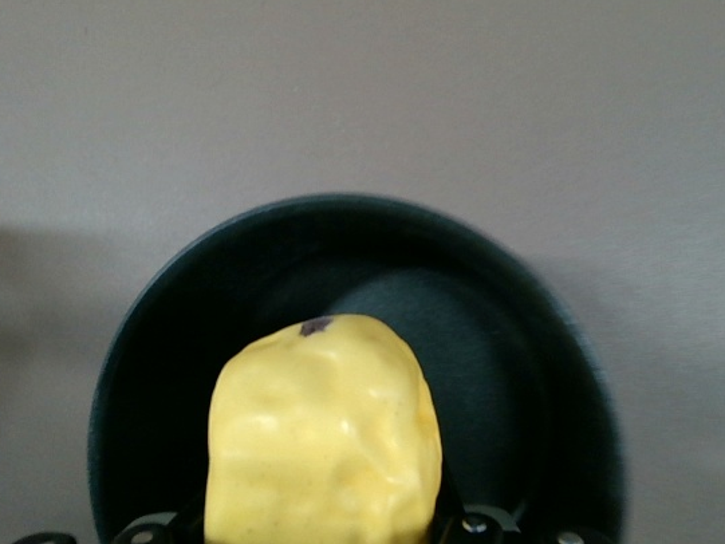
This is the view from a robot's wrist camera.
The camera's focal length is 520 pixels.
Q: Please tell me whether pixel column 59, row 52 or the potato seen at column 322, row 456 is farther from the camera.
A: pixel column 59, row 52
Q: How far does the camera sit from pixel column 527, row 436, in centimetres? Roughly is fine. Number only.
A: 21
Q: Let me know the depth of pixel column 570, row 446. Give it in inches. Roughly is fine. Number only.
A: 8
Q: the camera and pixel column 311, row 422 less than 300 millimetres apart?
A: Yes
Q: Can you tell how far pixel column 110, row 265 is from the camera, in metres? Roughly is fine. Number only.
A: 0.27
